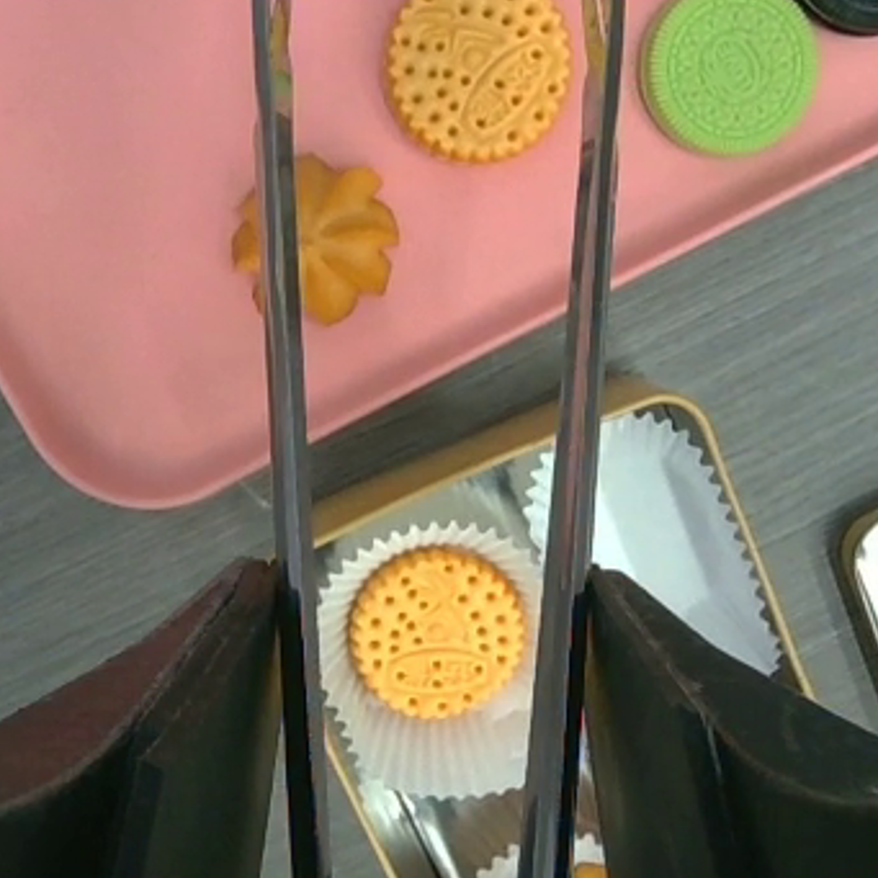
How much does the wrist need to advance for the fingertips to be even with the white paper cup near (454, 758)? Roughly 3.4 cm
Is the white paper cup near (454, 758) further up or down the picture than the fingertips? Down
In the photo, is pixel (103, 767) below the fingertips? Yes
